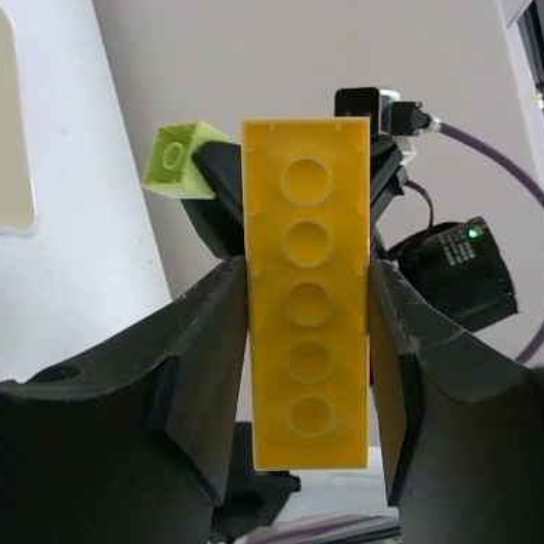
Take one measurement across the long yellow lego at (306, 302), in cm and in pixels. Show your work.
Actual size ≈ 8.9 cm
Edges: (306, 120), (306, 467)
Size in pixels = 467 - 120 = 347 px
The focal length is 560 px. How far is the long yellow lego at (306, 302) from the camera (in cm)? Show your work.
Depth = focal length · actual size / size in pixels = 560 · 8.9 / 347 = 14.4 cm
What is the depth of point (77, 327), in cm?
49.3
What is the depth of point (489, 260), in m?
0.347
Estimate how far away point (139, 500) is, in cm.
6.7
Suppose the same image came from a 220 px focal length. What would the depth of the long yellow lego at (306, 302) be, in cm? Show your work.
Depth = focal length · actual size / size in pixels = 220 · 8.9 / 347 = 5.6 cm
